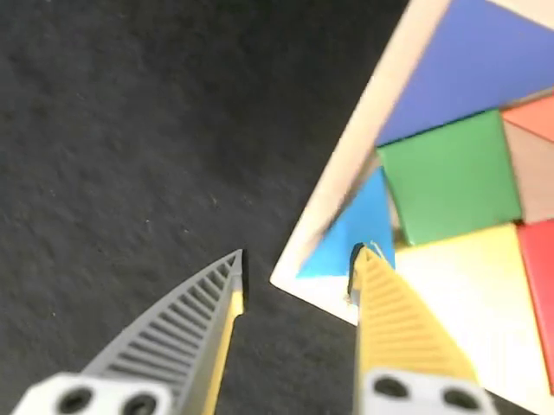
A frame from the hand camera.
**Question:** Check: the light-blue triangle @ (356,230) nearer than 10 inches to camera?
Options: Yes | No
**Answer:** Yes

**Question:** please estimate depth for point (507,220)
Options: 4.9 inches | 1.3 inches | 2.5 inches | 0.6 inches
**Answer:** 4.9 inches

**Question:** Point (548,60) — depth?
Options: 4.4 inches | 2.6 inches | 1.5 inches
**Answer:** 4.4 inches

**Question:** How distant is point (545,73) from point (258,257)?
Options: 6.6 inches | 1.7 inches | 4.2 inches | 2.7 inches
**Answer:** 4.2 inches

**Question:** depth from camera for point (323,241)
Options: 3.0 inches | 10.1 inches | 5.5 inches | 18.8 inches
**Answer:** 5.5 inches

**Question:** camera to point (545,73) distance pls
Options: 4.4 inches | 7.4 inches | 12.3 inches
**Answer:** 4.4 inches

**Question:** Find the distance between point (258,257) and the camera.
Options: 5.8 inches | 10.8 inches
**Answer:** 5.8 inches

**Question:** Give me the direct distance from point (507,220) to the light-blue triangle @ (356,230).
Options: 2.7 inches | 1.8 inches
**Answer:** 1.8 inches

